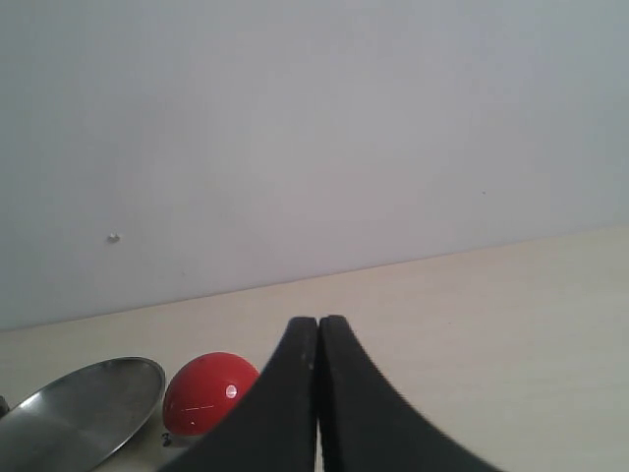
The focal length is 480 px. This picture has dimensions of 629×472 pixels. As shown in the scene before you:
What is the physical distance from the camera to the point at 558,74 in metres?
0.585

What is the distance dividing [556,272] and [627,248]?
0.093 m

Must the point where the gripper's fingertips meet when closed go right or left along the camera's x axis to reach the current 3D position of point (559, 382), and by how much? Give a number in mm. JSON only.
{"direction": "right", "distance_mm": 203}

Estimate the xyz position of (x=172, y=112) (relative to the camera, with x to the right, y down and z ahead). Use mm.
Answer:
(-184, -138, 637)

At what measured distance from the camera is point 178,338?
637mm

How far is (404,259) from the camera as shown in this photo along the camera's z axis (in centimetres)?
69.6

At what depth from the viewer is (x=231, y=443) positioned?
2.64 inches

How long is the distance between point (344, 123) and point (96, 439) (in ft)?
1.470

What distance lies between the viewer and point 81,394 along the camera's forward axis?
1.821ft

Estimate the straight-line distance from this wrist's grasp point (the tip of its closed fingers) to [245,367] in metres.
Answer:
0.338

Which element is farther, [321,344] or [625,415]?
[625,415]

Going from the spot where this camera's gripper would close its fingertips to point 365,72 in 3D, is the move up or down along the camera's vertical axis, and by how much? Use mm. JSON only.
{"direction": "up", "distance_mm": 213}

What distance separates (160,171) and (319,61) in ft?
0.866

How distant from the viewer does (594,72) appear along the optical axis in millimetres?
582

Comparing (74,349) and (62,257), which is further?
(62,257)

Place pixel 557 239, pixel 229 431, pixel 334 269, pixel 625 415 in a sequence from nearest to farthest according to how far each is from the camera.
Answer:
pixel 229 431 → pixel 625 415 → pixel 557 239 → pixel 334 269

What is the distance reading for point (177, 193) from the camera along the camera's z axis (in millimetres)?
682

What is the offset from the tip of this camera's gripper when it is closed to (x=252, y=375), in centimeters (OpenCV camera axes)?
(-5.6, 10.6, 31.2)

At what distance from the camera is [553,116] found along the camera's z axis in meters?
0.605

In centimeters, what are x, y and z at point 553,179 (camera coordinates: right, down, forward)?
(31.4, -5.0, 63.6)

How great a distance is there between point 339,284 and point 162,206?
0.900 feet

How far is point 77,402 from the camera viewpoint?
54.5 centimetres

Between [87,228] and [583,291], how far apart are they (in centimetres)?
64.9

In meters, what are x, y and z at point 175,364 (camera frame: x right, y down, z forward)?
(-0.163, 0.174, 0.578)

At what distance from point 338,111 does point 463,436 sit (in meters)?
0.398

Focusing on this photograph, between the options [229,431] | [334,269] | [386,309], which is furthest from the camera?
[334,269]
